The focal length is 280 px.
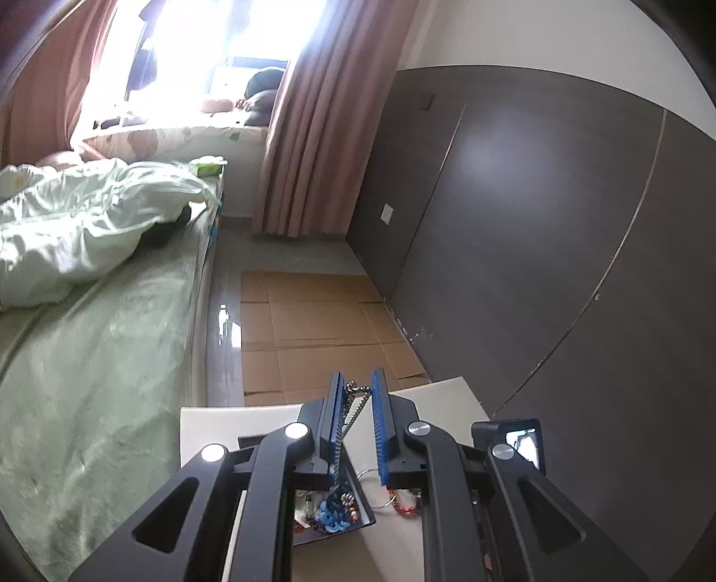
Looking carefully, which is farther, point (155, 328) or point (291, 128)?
point (291, 128)

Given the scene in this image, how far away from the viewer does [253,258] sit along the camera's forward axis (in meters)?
1.401

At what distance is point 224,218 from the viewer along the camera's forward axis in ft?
4.872

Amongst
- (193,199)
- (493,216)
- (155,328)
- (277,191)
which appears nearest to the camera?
(155,328)

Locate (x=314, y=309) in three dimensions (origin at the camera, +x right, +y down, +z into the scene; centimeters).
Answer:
(-19.4, 1.0, 121.6)

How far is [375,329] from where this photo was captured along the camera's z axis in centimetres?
122.2

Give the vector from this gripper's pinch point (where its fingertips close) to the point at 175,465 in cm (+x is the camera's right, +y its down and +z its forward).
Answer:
(-21.6, 15.3, 10.0)

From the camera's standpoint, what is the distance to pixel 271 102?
1166 mm

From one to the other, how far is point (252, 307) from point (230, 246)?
0.552 m

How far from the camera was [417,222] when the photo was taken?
3.728ft

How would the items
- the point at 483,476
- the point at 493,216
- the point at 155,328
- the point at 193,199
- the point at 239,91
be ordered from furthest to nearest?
the point at 239,91 > the point at 493,216 > the point at 193,199 > the point at 155,328 > the point at 483,476

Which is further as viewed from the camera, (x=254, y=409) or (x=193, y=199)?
(x=193, y=199)

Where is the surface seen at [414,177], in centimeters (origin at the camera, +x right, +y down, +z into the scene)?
(25.6, -59.0, 114.2)

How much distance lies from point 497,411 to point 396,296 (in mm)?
714

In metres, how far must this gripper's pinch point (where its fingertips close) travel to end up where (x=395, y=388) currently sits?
0.905

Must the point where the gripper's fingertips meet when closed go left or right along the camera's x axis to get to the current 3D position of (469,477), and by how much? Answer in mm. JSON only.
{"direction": "right", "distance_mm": 33}

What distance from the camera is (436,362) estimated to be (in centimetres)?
103.6

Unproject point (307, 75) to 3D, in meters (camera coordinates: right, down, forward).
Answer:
(-0.254, -1.155, 0.994)

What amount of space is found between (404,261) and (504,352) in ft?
2.100

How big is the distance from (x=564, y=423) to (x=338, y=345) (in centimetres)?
85.4

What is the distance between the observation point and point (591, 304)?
1.607ft

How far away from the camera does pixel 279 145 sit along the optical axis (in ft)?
4.040

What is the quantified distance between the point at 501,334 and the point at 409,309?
0.499 metres

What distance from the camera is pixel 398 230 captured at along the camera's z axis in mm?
1274

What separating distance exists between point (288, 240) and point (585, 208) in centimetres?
156.1

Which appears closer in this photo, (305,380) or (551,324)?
(551,324)

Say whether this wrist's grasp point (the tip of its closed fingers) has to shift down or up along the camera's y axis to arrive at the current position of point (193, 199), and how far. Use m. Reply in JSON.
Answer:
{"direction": "up", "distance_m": 0.311}
